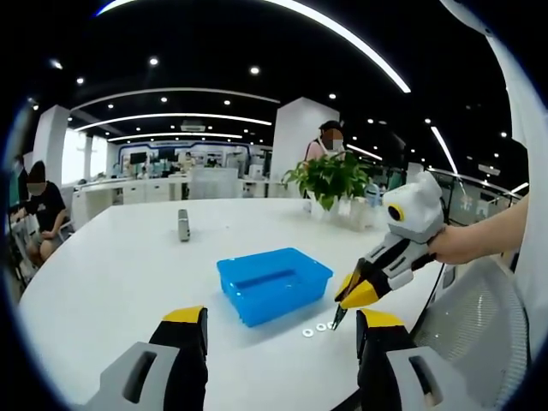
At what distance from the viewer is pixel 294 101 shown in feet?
9.868

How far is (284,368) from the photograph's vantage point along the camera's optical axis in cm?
16.1

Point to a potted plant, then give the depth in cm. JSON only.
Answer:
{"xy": [329, 176], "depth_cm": 69.8}

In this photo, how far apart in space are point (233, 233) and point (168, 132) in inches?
215.15

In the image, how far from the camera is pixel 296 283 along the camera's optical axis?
34.0 cm

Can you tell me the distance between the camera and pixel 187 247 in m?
0.429

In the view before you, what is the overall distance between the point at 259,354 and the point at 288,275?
0.196m

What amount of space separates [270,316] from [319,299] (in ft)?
0.353

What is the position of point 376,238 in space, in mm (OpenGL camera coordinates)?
(373, -65, -658)

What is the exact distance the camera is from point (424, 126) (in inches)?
106.93

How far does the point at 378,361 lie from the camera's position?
0.052 meters

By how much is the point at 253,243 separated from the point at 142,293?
33.1cm

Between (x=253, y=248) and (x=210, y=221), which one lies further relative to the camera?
(x=210, y=221)

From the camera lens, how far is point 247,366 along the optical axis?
15.8cm

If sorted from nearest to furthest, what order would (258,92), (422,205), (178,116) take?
(422,205), (258,92), (178,116)

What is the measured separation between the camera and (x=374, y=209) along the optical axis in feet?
2.561

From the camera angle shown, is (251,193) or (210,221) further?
(251,193)

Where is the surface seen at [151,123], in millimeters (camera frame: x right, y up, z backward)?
(-3874, 2905, -3668)
